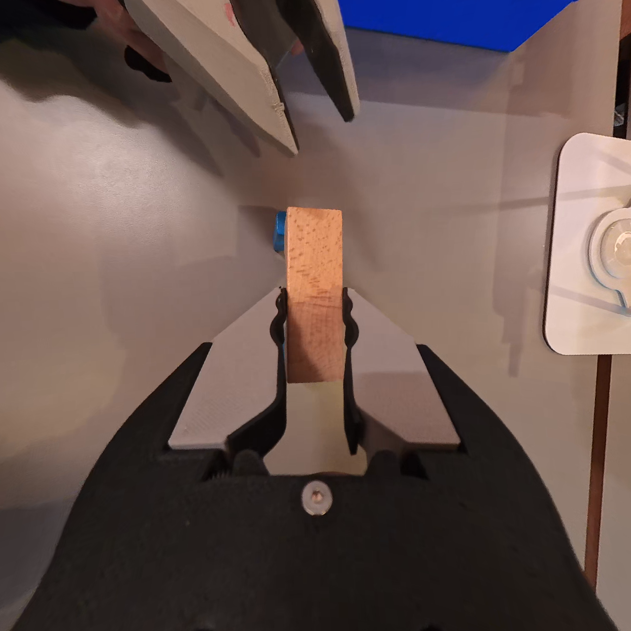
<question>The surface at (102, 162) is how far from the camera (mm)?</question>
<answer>196 mm</answer>
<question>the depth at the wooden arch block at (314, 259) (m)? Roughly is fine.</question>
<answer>0.14 m</answer>
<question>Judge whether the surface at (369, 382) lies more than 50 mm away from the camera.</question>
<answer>yes</answer>
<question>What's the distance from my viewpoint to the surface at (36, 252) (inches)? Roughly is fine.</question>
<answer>8 in</answer>
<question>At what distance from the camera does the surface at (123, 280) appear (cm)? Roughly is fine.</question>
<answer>20 cm</answer>
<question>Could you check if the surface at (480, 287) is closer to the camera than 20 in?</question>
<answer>yes</answer>
